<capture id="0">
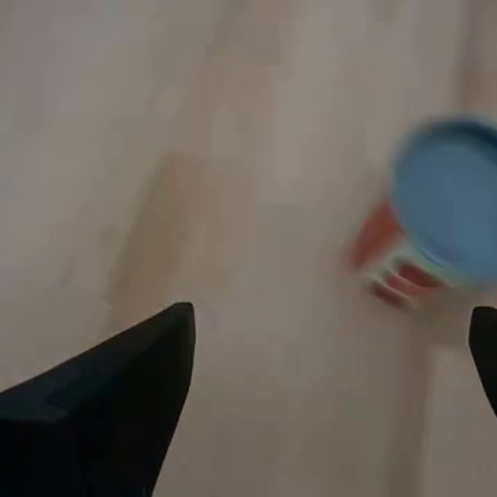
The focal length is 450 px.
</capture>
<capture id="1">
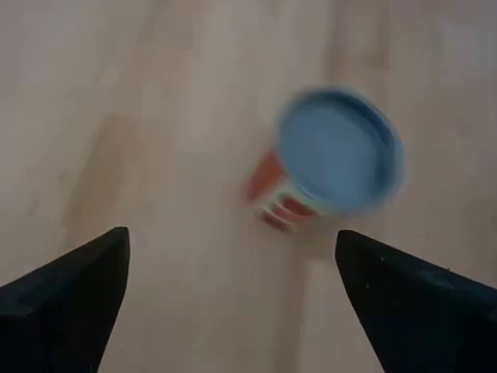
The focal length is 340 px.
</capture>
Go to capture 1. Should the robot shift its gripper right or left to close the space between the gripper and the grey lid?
Right
